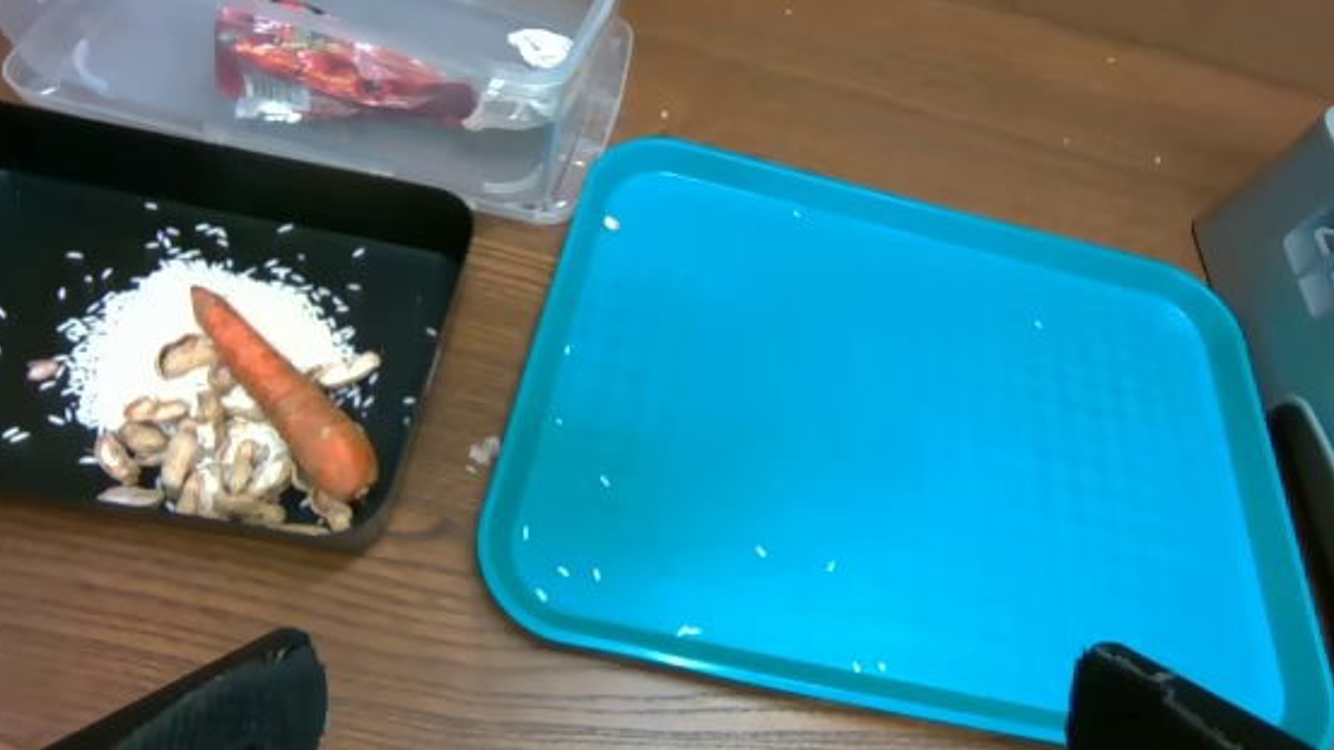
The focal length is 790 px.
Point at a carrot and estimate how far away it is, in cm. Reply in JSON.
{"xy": [324, 437], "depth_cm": 32.7}
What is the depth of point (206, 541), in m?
0.329
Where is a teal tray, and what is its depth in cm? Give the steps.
Position in the image: (886, 466)
Edge pixels: (526, 372), (1295, 538)
Apparent size = √((1295 - 526)² + (538 - 372)²) = 787 px
True size ≈ 41.3 cm
Depth = focal length · true size / apparent size = 790 · 41.3 / 787 = 41.5 cm
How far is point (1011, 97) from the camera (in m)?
0.585
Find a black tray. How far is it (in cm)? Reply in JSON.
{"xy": [47, 179], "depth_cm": 39.7}
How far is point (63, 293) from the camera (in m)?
0.369
